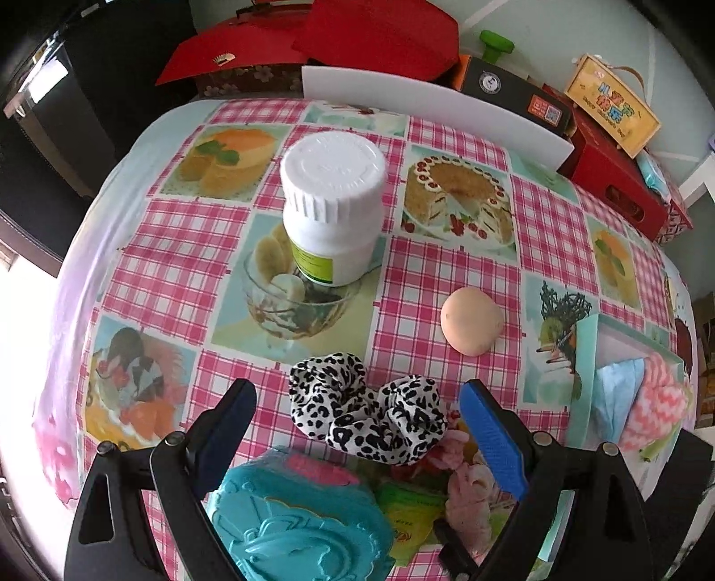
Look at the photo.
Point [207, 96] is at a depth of 397 mm.
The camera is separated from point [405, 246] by 217 mm.
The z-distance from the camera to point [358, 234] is 137 mm.
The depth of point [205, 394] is 171 mm.
